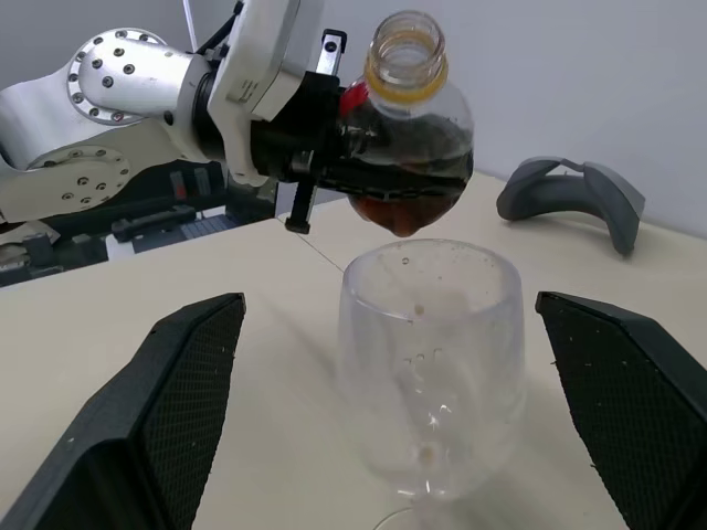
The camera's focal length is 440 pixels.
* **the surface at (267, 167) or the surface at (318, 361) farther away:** surface at (318, 361)
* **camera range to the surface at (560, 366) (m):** 0.093
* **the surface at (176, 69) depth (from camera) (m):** 0.222
